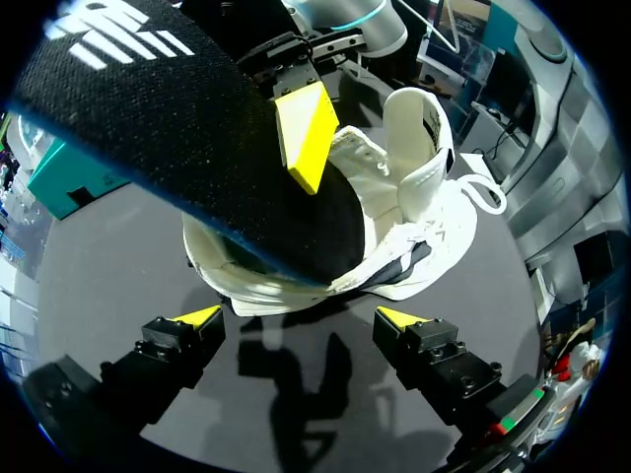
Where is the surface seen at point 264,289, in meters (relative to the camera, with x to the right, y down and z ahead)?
(-0.025, 0.031, 0.115)

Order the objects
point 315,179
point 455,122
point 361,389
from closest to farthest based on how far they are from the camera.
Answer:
point 315,179 < point 361,389 < point 455,122

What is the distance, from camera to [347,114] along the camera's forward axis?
347 mm

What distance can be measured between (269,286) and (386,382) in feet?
0.494

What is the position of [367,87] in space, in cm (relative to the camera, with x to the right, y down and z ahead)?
(15.6, -39.7, 43.8)

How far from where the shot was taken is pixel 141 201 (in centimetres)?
23.2

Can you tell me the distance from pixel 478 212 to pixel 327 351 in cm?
30.8

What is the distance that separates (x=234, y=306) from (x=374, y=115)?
0.408 meters

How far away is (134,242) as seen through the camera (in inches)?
7.96

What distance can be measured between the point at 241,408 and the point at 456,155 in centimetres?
51.9

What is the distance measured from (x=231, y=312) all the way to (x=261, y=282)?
92 mm

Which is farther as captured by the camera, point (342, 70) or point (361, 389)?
point (342, 70)

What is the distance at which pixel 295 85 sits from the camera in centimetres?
7.0

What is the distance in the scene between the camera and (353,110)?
35.8 cm

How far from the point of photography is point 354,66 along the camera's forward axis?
54.4cm

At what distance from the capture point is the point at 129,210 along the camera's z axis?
22.4 centimetres

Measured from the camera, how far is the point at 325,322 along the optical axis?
0.179 meters

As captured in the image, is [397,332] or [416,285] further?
[416,285]

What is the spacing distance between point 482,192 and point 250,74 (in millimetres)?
399

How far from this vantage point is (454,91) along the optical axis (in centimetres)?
226.3

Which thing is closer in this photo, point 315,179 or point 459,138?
point 315,179

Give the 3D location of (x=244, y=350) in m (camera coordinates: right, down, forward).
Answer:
(-0.058, 0.104, 0.162)

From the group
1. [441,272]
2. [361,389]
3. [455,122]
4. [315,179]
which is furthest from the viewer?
[455,122]
